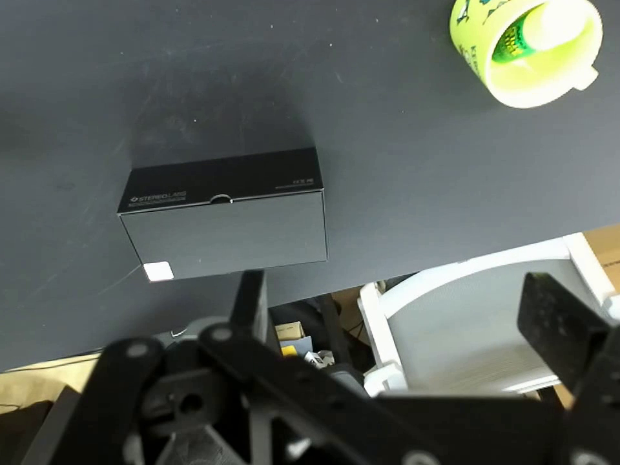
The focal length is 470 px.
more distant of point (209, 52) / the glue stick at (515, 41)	point (209, 52)
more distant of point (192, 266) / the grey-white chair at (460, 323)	grey-white chair at (460, 323)
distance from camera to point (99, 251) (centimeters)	58.6
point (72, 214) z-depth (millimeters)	544
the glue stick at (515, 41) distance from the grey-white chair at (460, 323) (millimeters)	808
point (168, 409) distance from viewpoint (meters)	0.111
